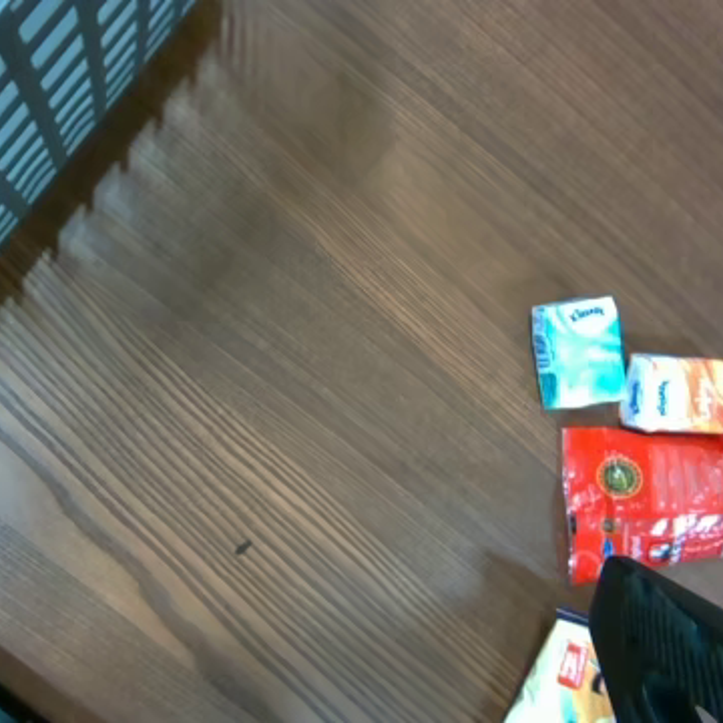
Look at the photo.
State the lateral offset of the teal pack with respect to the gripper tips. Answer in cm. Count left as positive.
-20.5
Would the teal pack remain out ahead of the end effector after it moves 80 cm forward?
No.
